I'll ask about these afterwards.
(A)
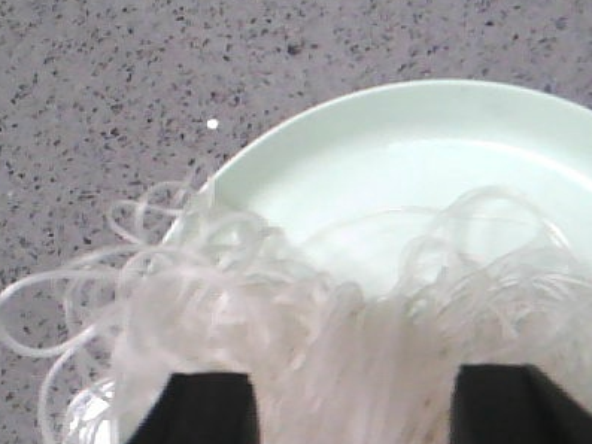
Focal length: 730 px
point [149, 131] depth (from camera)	26cm
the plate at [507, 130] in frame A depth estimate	23cm
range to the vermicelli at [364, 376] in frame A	19cm
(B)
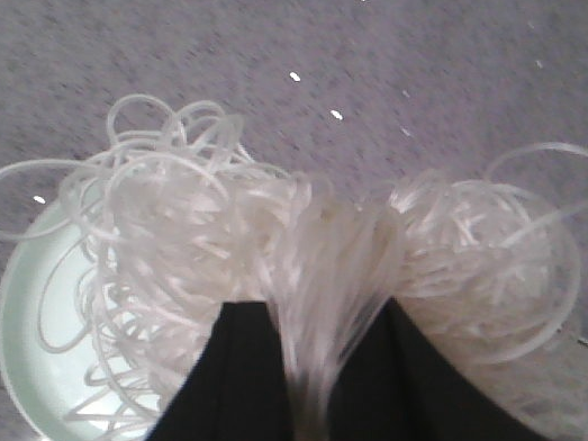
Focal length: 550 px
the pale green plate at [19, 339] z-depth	34cm
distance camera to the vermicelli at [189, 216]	15cm
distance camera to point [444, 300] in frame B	13cm
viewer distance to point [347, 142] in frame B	40cm
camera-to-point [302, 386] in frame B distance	10cm
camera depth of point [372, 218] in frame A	23cm
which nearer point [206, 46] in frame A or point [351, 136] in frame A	Point [351, 136] in frame A
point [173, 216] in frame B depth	15cm
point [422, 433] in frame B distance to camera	8cm
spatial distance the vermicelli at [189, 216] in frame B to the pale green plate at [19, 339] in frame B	25cm
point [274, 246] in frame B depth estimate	12cm
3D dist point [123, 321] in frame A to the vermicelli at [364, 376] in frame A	8cm
